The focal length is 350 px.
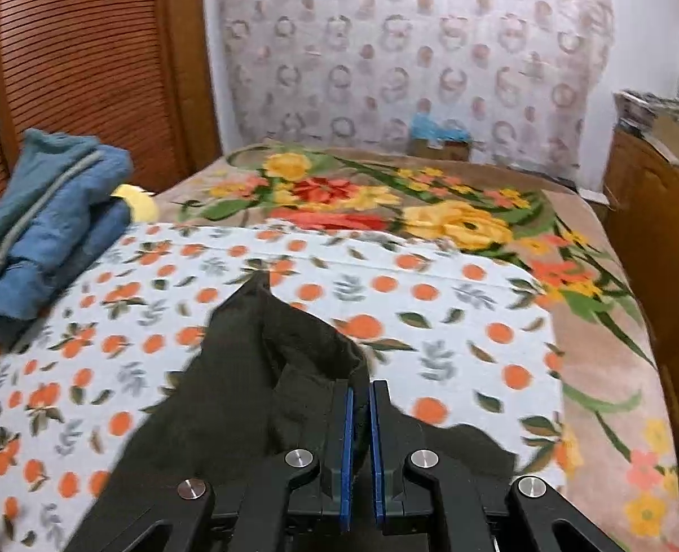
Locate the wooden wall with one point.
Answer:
[80, 65]

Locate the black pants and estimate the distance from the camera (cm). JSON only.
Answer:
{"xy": [250, 386], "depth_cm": 19.6}

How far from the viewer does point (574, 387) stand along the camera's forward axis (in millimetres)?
472

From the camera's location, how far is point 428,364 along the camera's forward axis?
0.743 ft

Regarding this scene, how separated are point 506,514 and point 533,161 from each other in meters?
2.052

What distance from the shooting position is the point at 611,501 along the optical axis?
0.305m

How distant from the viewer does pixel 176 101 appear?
45.95 inches

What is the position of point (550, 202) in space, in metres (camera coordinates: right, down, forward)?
(0.722, -0.270, 1.031)

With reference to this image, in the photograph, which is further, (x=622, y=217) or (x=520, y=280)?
(x=622, y=217)

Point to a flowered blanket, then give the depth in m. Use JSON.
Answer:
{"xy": [419, 211], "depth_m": 0.960}

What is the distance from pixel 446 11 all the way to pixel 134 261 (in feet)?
6.240

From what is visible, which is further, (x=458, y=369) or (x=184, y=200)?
(x=184, y=200)

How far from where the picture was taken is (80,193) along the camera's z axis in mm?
318

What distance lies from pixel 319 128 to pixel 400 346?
2045 mm

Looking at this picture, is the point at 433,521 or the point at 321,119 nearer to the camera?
the point at 433,521

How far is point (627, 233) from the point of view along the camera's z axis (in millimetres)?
1295

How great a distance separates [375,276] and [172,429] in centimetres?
20.3

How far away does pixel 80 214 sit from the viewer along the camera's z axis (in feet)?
1.046

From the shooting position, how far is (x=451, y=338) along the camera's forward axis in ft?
0.797

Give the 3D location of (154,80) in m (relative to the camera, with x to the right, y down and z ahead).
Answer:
(-0.695, -0.741, 1.022)
